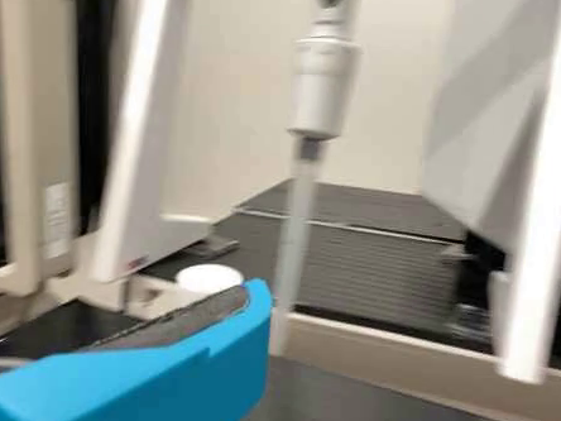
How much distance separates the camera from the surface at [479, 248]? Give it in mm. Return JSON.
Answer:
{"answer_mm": 538}
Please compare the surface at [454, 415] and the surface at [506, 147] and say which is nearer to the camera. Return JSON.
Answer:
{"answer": "surface at [454, 415]"}
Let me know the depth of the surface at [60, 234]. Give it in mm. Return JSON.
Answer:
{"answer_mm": 439}
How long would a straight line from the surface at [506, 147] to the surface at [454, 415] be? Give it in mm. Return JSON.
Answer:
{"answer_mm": 203}
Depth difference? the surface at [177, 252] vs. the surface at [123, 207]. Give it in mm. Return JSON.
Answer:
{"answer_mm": 89}
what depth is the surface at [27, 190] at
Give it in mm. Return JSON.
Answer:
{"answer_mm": 403}
